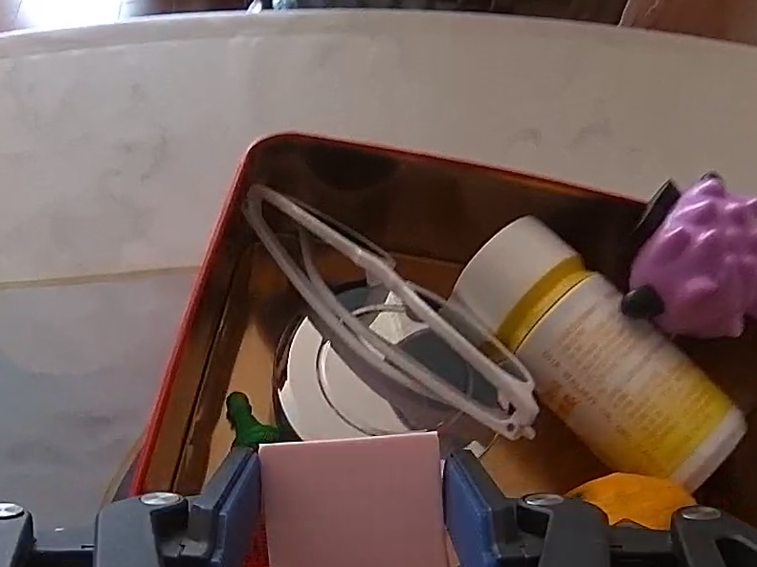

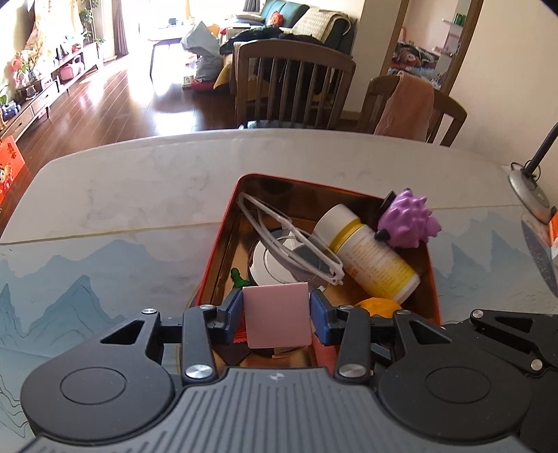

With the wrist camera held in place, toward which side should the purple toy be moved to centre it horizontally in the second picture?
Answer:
left
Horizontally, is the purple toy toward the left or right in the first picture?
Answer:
right
